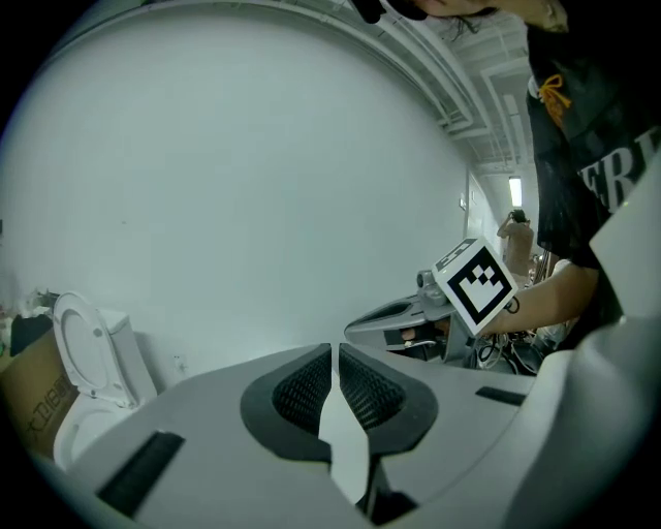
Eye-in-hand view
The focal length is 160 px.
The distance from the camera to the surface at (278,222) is 62.5 cm.
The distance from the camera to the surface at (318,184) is 67.7 cm.
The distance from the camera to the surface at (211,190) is 47.7 cm.
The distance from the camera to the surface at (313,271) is 73.5 cm.
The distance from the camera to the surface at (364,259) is 86.8 cm.
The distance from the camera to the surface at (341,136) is 68.3 cm.
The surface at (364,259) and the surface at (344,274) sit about 14.7 cm from each other.
